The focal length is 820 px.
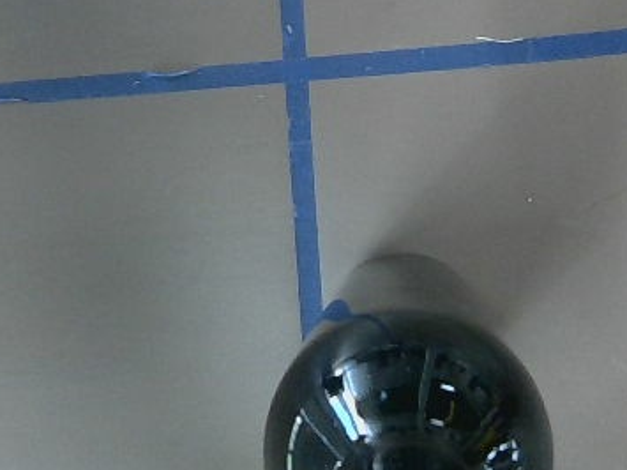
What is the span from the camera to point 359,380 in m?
0.191

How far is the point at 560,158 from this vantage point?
1.100 feet

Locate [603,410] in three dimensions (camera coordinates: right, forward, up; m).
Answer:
(0.123, 0.343, -0.075)

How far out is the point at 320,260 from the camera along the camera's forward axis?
355mm

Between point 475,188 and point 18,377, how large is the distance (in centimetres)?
22.4

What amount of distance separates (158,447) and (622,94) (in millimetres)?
254

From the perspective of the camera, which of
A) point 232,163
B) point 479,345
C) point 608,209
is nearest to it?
point 479,345

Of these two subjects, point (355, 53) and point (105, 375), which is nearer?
point (355, 53)

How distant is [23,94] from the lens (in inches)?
14.44

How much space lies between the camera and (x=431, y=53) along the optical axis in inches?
13.34

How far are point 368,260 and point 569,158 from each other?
9.5 centimetres

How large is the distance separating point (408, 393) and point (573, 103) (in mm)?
191

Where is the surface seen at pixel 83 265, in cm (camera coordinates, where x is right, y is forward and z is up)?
(-10.3, 37.1, -1.4)

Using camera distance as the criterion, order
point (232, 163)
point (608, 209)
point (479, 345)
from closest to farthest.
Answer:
point (479, 345) < point (608, 209) < point (232, 163)

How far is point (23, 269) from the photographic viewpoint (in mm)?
375

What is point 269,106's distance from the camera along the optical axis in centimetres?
35.1

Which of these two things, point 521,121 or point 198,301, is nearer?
point 521,121

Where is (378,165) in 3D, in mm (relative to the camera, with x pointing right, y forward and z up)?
(28, 347, 30)

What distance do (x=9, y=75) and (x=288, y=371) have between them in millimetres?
231

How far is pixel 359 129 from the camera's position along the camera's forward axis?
34.7cm

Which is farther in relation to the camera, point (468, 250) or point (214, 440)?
point (214, 440)

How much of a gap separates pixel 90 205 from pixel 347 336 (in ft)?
0.657

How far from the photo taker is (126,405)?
37.5 centimetres
